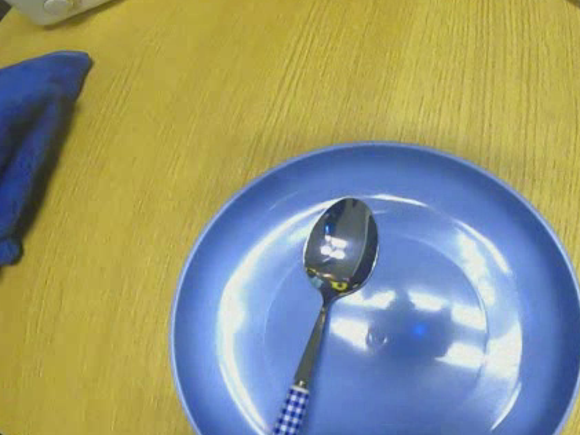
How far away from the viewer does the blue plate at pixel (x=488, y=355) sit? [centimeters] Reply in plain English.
From where the picture was taken, the blue plate at pixel (x=488, y=355) is about 20.4 cm away.
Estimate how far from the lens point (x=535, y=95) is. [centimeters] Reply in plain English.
The estimated depth of point (x=535, y=95) from the camera is 25.4 cm.
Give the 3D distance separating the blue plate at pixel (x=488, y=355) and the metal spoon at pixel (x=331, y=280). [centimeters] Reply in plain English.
The actual distance between the blue plate at pixel (x=488, y=355) and the metal spoon at pixel (x=331, y=280) is close to 9.3 cm.
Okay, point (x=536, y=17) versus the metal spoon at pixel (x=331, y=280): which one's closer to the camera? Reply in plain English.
Point (x=536, y=17) and the metal spoon at pixel (x=331, y=280) differ in depth, and the closer of them is the metal spoon at pixel (x=331, y=280).
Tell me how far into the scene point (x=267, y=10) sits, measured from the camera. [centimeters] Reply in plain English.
Looking through the camera, point (x=267, y=10) is about 32.4 cm away.
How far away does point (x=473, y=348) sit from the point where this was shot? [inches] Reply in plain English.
Measured from the camera, point (x=473, y=348) is 8.2 in away.
